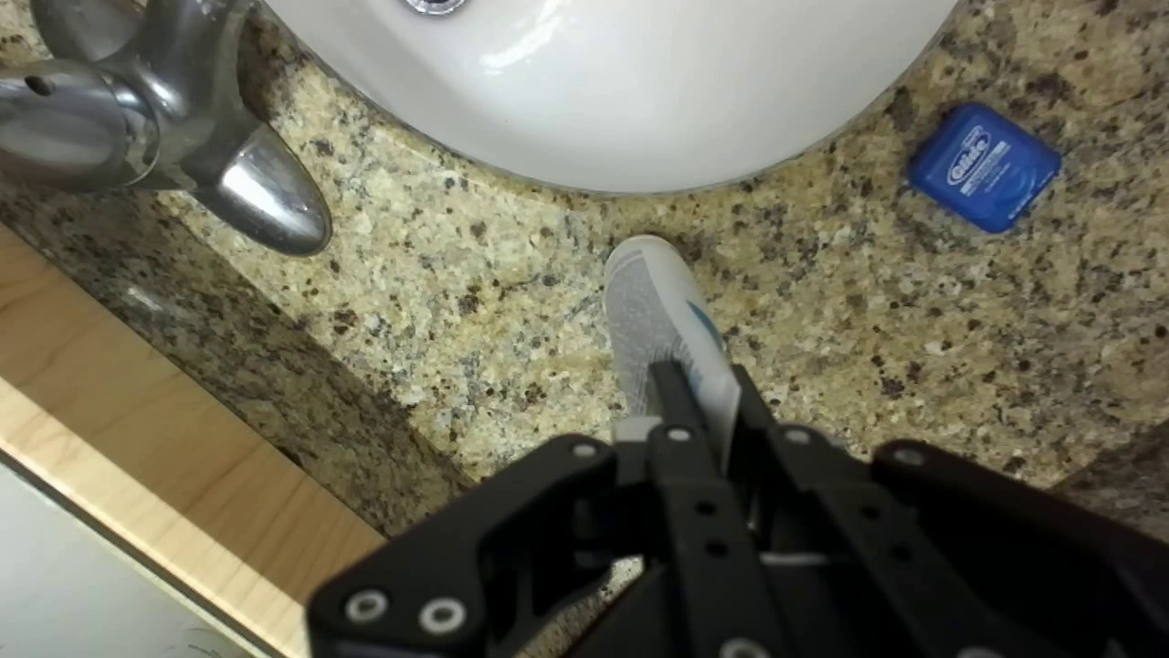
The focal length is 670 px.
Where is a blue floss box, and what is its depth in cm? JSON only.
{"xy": [984, 167], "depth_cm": 28.4}
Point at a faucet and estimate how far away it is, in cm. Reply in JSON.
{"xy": [123, 112], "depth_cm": 24.8}
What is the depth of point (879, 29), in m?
0.284
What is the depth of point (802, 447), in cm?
12.4
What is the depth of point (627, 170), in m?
0.317
